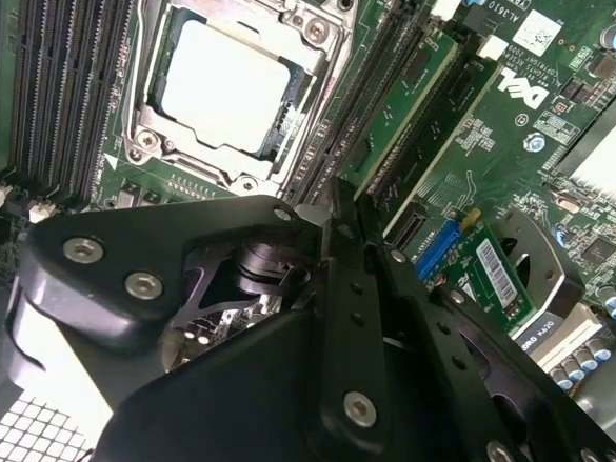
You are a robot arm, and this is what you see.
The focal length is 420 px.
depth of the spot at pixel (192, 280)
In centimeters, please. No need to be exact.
10 cm.
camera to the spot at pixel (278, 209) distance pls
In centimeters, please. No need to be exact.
That's 12 cm.
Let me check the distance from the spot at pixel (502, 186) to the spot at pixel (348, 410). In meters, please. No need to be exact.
Straight line: 0.15 m.
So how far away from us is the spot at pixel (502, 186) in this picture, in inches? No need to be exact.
7 in.
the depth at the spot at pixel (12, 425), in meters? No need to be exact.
Around 0.19 m.
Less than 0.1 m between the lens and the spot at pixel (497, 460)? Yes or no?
yes
